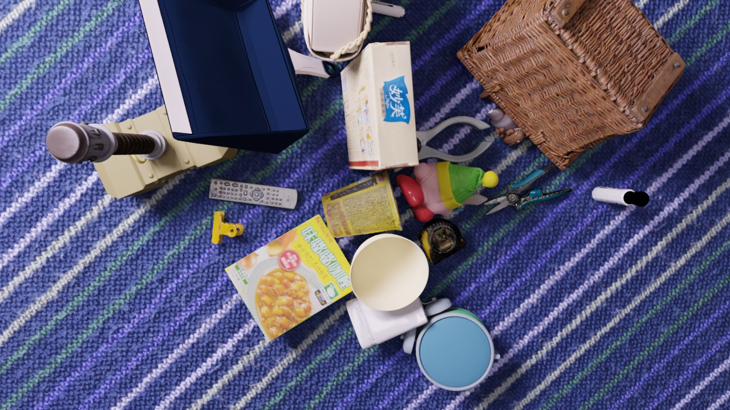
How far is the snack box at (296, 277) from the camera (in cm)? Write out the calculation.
Opposite edges: (246, 307), (341, 249)
True size across the view ≈ 17.2 cm
Size in the image = √((341 − 246)² + (307 − 249)²) = 111 px
Focal length ≈ 520 px
Depth = focal length × true size ÷ size in the image = 520 × 17.2 ÷ 111 = 80.6 cm
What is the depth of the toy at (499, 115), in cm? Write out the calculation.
Opposite edges: (480, 94), (522, 140)
True size across the view ≈ 9.9 cm
Size in the image = √((522 − 480)² + (140 − 94)²) = 62 px
Depth = focal length × true size ÷ size in the image = 520 × 9.9 ÷ 62 = 83.0 cm
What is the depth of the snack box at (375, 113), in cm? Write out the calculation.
Opposite edges: (374, 42), (384, 169)
True size across the view ≈ 17.7 cm
Size in the image = √((384 − 374)² + (169 − 42)²) = 127 px
Depth = focal length × true size ÷ size in the image = 520 × 17.7 ÷ 127 = 72.5 cm
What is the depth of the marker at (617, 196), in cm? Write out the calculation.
Opposite edges: (591, 194), (649, 199)
True size across the view ≈ 8.9 cm
Size in the image = √((649 − 591)² + (199 − 194)²) = 58 px
Depth = focal length × true size ÷ size in the image = 520 × 8.9 ÷ 58 = 79.8 cm
